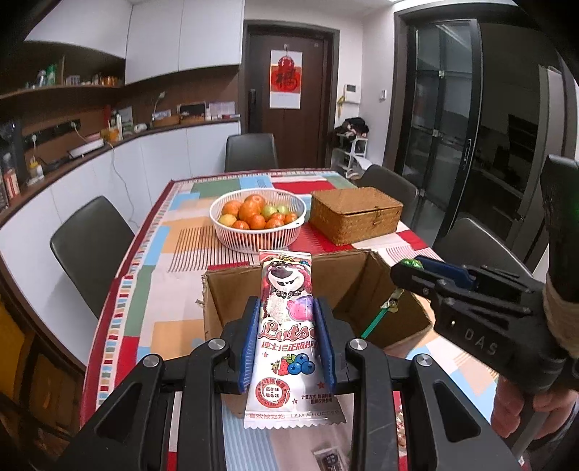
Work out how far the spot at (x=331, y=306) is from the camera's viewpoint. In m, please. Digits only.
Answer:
0.359
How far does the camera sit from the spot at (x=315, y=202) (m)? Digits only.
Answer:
0.616
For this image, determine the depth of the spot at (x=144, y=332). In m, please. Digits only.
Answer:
0.327
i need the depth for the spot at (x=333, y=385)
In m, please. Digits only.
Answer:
0.067
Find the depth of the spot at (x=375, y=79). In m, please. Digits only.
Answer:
1.568
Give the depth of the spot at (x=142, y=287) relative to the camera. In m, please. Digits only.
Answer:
0.411
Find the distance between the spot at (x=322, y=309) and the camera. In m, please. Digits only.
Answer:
0.109
